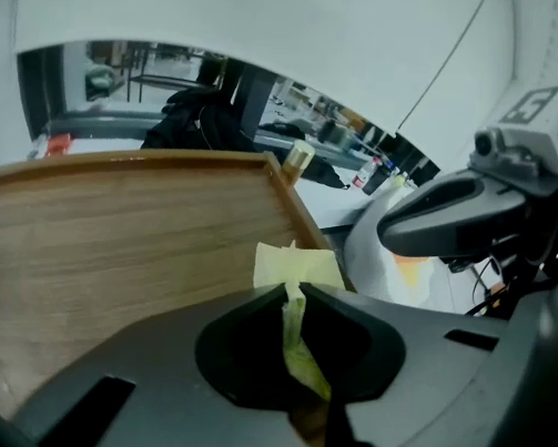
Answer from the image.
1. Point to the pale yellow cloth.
[285, 265]
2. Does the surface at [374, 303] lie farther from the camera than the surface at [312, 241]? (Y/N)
N.
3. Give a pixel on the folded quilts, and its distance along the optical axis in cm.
No folded quilts visible.
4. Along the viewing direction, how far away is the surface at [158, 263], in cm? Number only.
9.7
